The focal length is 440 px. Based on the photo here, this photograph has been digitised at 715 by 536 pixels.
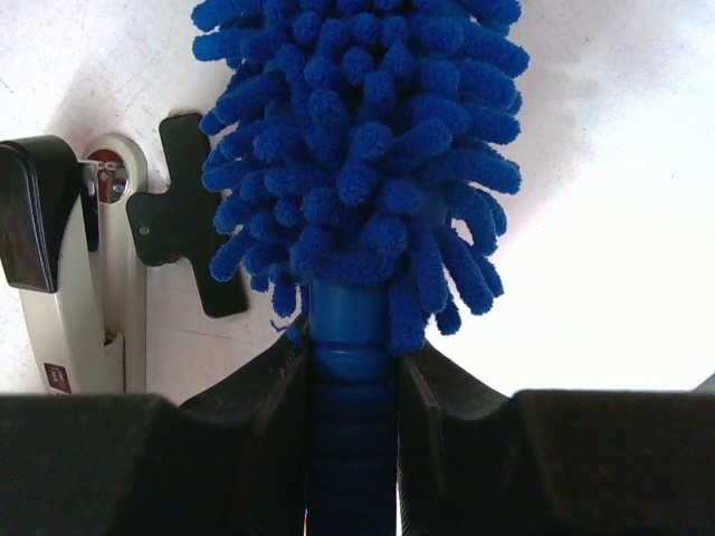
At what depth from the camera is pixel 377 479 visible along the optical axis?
110 mm

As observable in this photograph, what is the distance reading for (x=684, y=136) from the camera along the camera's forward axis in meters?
0.17

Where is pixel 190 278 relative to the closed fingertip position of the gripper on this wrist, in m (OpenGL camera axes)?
(-0.086, 0.012, -0.081)

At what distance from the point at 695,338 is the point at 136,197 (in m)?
0.25

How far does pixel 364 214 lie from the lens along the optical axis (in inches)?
4.08

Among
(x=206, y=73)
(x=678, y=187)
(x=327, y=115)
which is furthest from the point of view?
(x=206, y=73)

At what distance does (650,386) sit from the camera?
18.6 centimetres

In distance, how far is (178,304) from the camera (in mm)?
234

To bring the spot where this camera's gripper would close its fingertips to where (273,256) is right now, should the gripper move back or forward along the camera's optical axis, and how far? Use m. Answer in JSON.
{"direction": "back", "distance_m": 0.034}

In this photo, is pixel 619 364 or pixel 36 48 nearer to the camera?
pixel 619 364

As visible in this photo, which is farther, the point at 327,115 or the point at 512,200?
the point at 512,200

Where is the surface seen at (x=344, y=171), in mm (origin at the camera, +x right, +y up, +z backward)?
(-3, 22, -99)

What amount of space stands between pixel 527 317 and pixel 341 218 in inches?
4.92

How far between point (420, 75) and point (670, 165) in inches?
5.09

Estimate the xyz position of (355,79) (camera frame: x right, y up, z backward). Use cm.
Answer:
(0.0, 4.3, -10.0)

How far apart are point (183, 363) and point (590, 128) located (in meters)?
0.23

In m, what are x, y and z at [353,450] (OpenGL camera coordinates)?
(-0.001, -0.046, -0.109)

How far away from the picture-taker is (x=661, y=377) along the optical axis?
0.18m

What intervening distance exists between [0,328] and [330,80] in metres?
0.28

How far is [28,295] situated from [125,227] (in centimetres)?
5.2

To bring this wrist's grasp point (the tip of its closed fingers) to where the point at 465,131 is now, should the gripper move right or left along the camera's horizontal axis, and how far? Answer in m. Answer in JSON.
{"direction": "right", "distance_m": 0.028}

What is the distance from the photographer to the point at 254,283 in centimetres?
12.8

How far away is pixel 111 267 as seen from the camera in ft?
0.74

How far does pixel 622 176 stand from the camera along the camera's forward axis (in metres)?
0.17

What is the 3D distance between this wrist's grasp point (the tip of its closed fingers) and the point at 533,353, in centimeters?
9.4

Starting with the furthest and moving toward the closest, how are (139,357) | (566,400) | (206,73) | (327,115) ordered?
(139,357), (206,73), (327,115), (566,400)
